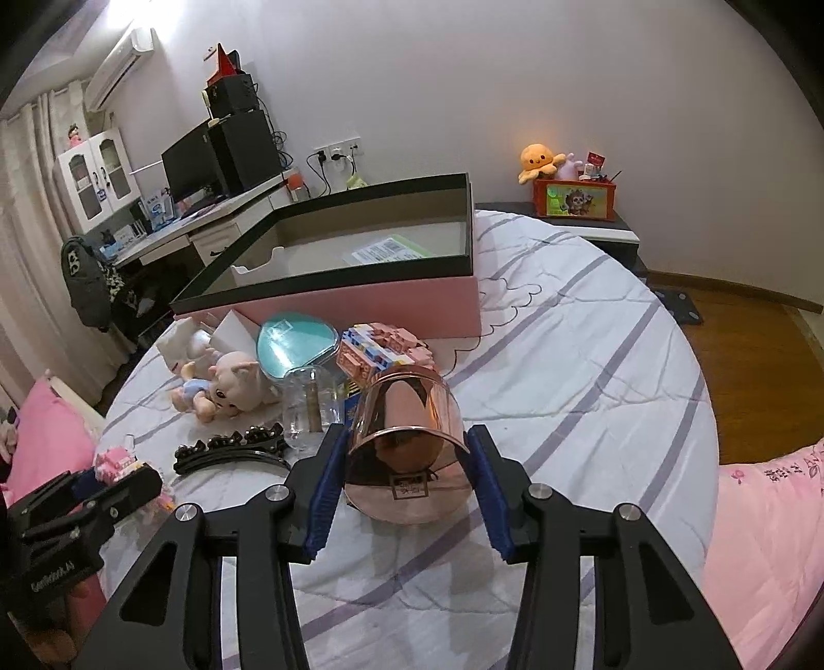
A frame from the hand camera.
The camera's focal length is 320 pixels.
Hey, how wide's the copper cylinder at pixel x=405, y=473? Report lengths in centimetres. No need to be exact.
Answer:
I'd put it at 4 centimetres.
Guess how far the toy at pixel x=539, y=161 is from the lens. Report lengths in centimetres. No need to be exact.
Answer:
96 centimetres from the camera.
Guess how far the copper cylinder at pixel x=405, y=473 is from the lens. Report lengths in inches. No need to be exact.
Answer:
4 inches.
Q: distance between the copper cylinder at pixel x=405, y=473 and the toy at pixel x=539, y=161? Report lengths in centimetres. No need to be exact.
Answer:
Approximately 125 centimetres.
